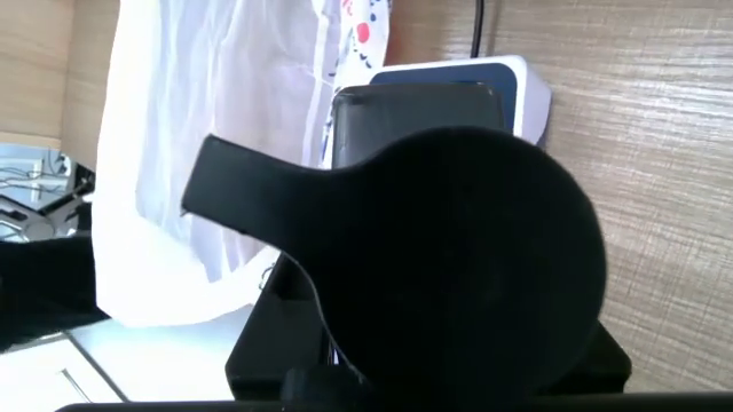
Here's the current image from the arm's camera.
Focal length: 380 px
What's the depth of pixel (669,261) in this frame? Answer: 7.3 in
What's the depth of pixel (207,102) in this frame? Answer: 12.9 in
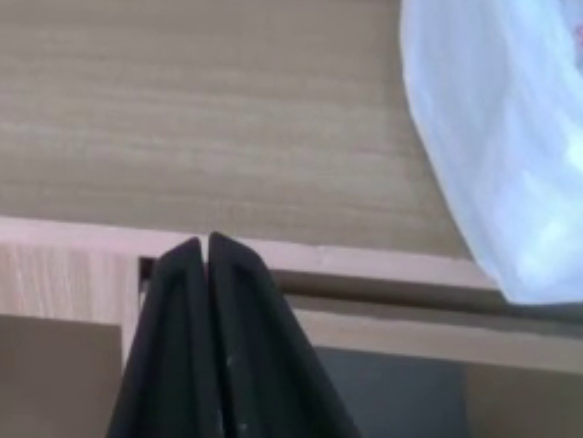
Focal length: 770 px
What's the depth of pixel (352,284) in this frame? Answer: 23.6 in
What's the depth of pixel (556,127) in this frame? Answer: 17.1 in
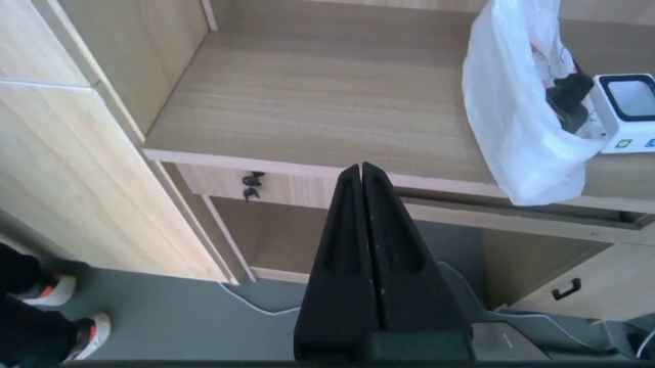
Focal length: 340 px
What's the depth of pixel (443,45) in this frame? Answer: 26.0 in
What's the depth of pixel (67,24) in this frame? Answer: 14.1 in
